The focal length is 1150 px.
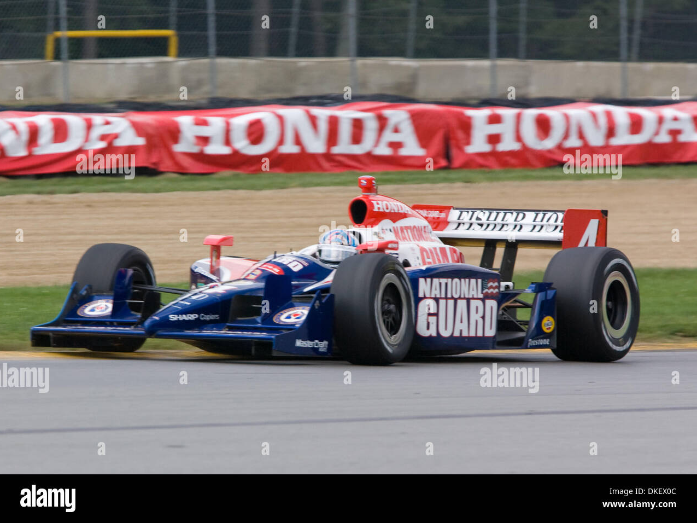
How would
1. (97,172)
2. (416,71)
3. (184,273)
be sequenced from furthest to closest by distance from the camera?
(416,71), (97,172), (184,273)

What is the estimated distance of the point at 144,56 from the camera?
69.4ft

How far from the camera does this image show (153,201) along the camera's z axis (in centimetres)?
1781

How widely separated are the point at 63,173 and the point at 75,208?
1.38 meters

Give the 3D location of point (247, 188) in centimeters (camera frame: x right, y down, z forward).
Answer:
(-165, -119, 1878)

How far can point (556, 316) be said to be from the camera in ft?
29.4

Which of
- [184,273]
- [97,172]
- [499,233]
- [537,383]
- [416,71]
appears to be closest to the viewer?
[537,383]

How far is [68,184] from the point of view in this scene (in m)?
18.2

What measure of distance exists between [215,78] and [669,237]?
27.4ft

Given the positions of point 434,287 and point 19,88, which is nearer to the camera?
point 434,287

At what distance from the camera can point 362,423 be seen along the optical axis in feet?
18.6

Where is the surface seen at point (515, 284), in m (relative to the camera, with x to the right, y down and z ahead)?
(1.97, 0.27, 13.56)

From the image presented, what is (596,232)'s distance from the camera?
32.0 feet

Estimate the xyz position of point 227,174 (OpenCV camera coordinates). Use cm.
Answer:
(-203, -146, 1934)

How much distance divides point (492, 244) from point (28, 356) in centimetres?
419

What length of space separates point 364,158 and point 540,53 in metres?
5.46

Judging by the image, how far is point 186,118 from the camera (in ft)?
60.8

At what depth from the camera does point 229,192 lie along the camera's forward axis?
18515mm

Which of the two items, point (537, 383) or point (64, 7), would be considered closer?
point (537, 383)

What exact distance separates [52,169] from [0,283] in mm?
5442

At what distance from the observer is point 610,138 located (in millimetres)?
21392

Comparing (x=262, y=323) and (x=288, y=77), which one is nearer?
(x=262, y=323)
